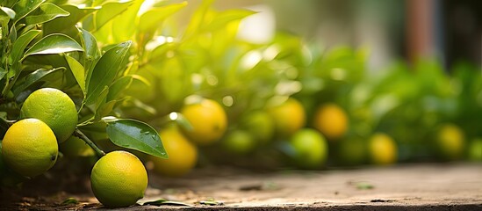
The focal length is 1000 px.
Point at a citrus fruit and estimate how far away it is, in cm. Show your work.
Location: (52, 111)
Opposite edges: (28, 96), (75, 127)
Size in pixels = √((75 - 28)² + (127 - 96)²) = 56 px
Physical size ≈ 5.0 cm
Distance from the camera = focal length · physical size / size in pixels = 1000 · 5.0 / 56 = 89.3 cm
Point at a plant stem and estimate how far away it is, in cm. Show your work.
Location: (89, 142)
Opposite edges: (75, 130), (104, 155)
Size in pixels = √((104 - 75)² + (155 - 130)²) = 38 px
Physical size ≈ 3.5 cm
Distance from the camera = focal length · physical size / size in pixels = 1000 · 3.5 / 38 = 92.1 cm
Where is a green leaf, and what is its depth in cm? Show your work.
Location: (135, 136)
Opposite edges: (104, 120), (167, 154)
Size in pixels = √((167 - 104)² + (154 - 120)²) = 72 px
Physical size ≈ 6.8 cm
Distance from the camera = focal length · physical size / size in pixels = 1000 · 6.8 / 72 = 94.4 cm
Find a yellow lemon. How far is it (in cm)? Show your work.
Location: (118, 179)
Opposite edges: (94, 194), (143, 164)
Size in pixels = √((143 - 94)² + (194 - 164)²) = 57 px
Physical size ≈ 5.2 cm
Distance from the camera = focal length · physical size / size in pixels = 1000 · 5.2 / 57 = 91.2 cm
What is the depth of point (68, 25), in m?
0.98
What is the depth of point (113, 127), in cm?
94.7
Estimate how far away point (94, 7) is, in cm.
97.2
